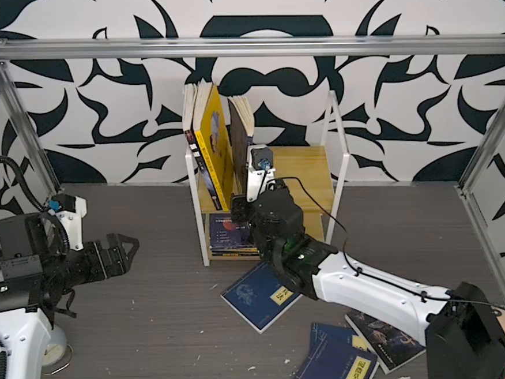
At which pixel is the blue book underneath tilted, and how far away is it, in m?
(346, 337), 0.937 m
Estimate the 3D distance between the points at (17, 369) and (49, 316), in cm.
9.9
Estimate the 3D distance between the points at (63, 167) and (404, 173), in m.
0.98
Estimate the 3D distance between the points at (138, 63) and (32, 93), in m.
0.27
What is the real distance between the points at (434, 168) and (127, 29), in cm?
88.9
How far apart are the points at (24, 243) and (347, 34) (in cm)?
79.0
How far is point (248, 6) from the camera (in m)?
0.91
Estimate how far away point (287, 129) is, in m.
1.16
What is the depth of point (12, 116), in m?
1.08
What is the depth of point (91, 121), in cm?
111.8
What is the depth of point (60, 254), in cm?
67.0
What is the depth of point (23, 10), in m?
0.91
